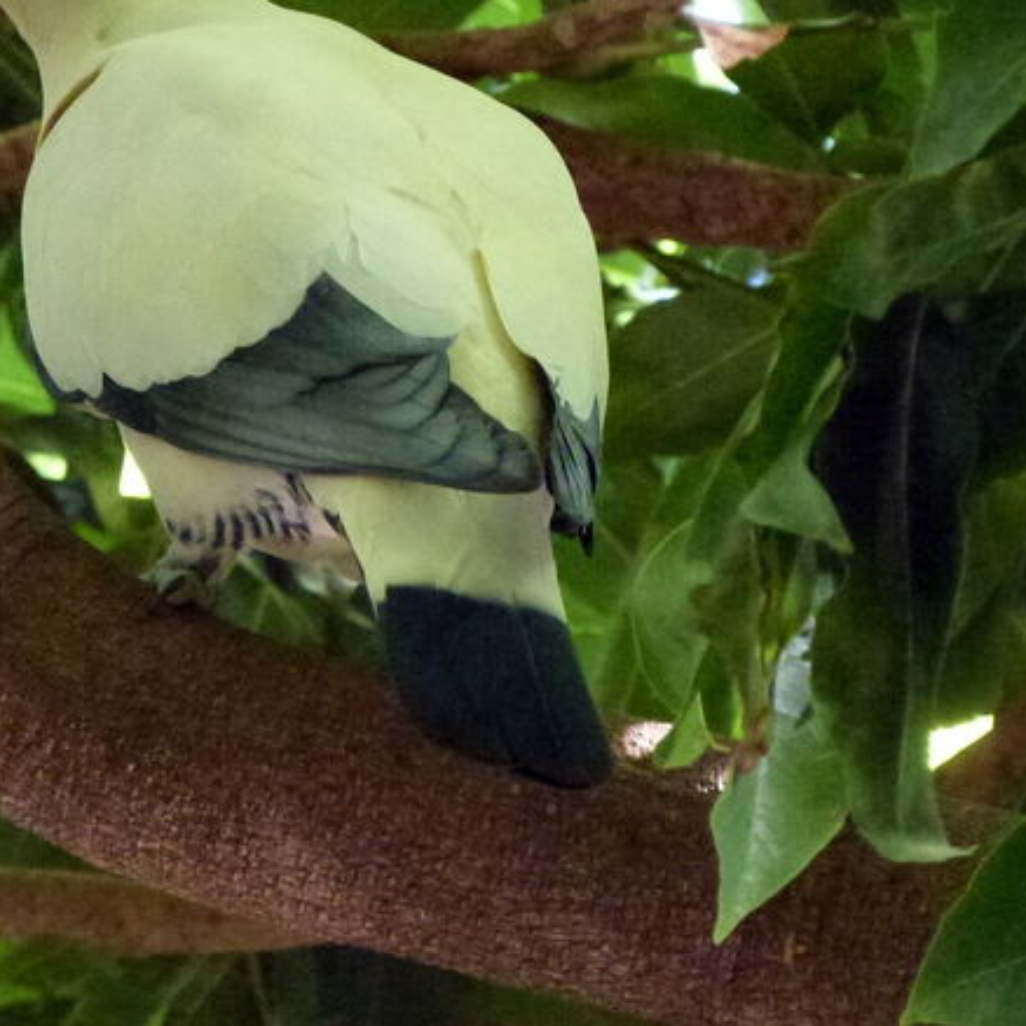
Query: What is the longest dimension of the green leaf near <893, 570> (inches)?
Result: Looks like 6.4 inches.
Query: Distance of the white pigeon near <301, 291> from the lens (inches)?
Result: 45.3 inches, roughly.
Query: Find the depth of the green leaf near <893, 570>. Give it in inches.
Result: 45.7 inches from the camera.
